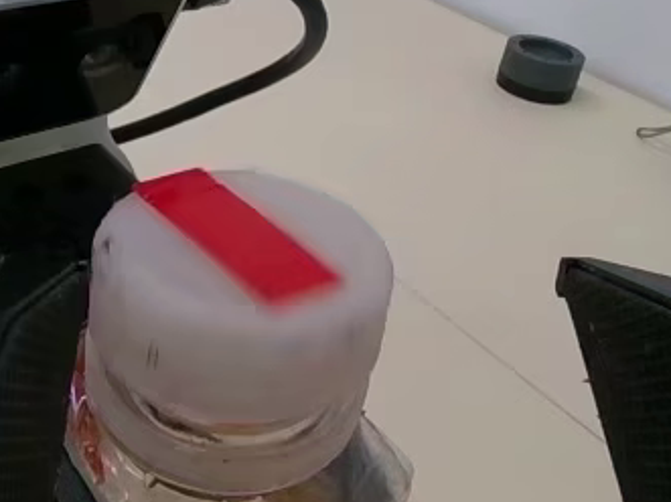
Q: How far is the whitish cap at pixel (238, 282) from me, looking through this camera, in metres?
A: Approx. 0.10 metres.
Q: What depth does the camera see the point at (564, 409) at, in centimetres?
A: Approx. 37 centimetres.
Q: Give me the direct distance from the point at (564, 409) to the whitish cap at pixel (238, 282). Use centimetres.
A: Approx. 30 centimetres.
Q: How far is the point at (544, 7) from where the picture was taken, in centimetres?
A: Approx. 76 centimetres.
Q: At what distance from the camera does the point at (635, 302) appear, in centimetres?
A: Approx. 9 centimetres.
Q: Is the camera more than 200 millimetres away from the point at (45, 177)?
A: No.
